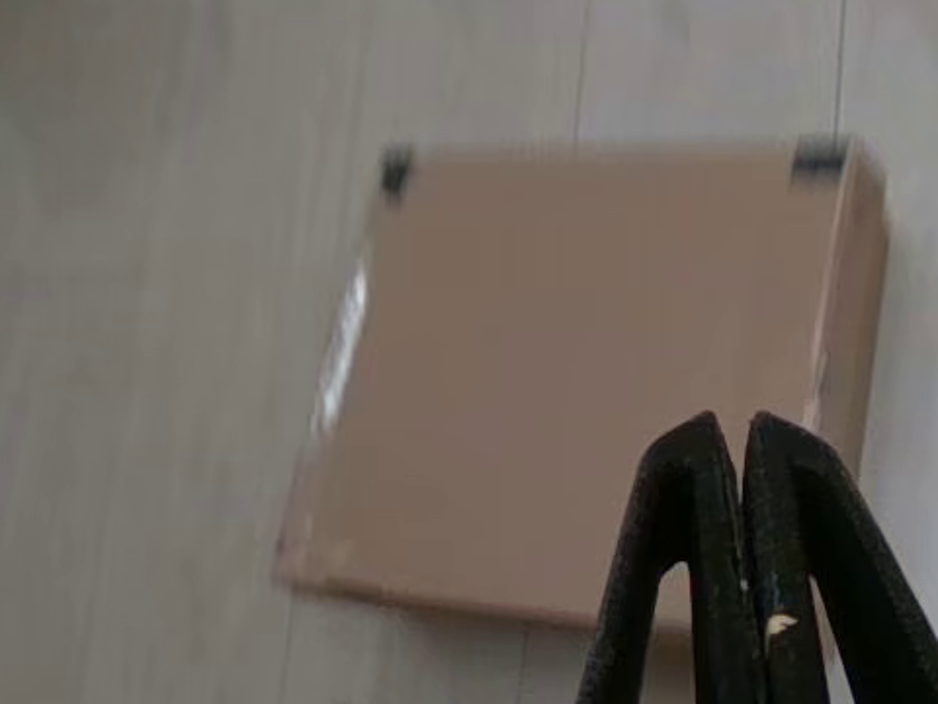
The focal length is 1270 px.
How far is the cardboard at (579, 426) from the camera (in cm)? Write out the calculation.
Actual size ≈ 30.7 cm
Edge pixels: (555, 622), (613, 150)
Size in the image = √((613 - 555)² + (622 - 150)²) = 476 px
Depth = focal length · actual size / size in the image = 1270 · 30.7 / 476 = 81.9 cm
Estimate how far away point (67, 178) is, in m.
1.183
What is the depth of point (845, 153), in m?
0.766
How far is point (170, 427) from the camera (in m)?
1.081
